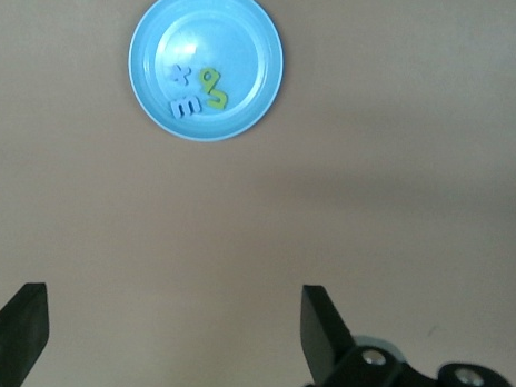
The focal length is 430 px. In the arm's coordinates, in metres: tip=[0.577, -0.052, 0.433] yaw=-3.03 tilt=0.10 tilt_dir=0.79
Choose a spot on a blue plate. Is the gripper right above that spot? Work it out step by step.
Blue plate: at (206, 48)
Spot straight below the gripper: (218, 144)
Offset right in the image ≈ -0.014 m
Offset up in the image ≈ 0.130 m
Image right, in the arm's axes = (cos(yaw), sin(yaw)) = (cos(-3.03), sin(-3.03)) = (-0.994, -0.111)
Image up, in the arm's axes = (-sin(yaw), cos(yaw)) = (0.111, -0.994)
Move = offset right × image right + offset up × image up = -0.014 × (-0.994, -0.111) + 0.130 × (0.111, -0.994) = (0.028, -0.128) m
New position = tip + move = (0.577, -0.052) + (0.028, -0.128) = (0.605, -0.180) m
Length of the move = √(0.028² + (-0.128)²) = 0.131 m
Lined up (within 0.02 m)? 0.131 ≥ 0.02, so no
